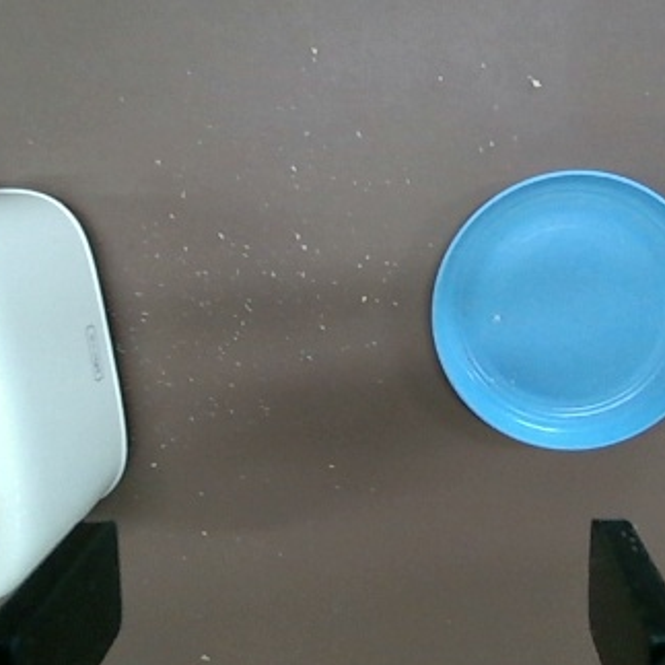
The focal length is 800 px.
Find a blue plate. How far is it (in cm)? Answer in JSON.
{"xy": [575, 311], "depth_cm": 56.8}
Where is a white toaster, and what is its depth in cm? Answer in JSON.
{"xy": [13, 351], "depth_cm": 43.1}
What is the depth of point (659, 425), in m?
0.584
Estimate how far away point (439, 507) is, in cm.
59.1
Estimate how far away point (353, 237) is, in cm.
56.7
